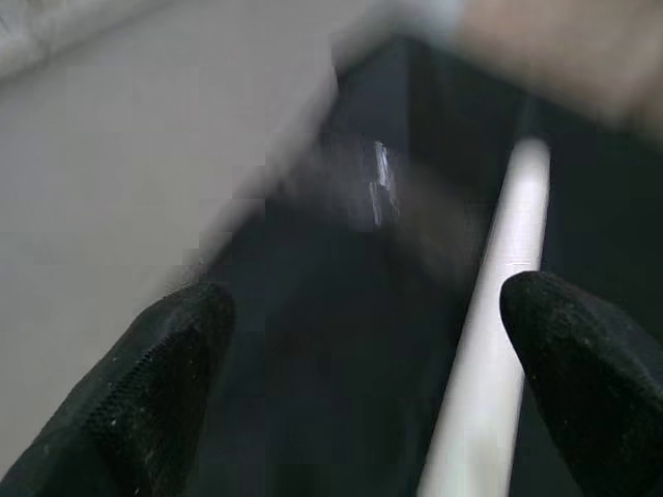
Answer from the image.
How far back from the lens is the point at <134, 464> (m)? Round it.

0.06

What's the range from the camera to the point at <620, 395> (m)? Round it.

0.06

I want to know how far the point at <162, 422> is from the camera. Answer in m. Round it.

0.07

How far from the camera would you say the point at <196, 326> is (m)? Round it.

0.08

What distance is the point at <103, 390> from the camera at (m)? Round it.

0.06

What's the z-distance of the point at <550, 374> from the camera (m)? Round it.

0.08

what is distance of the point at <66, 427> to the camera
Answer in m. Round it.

0.06

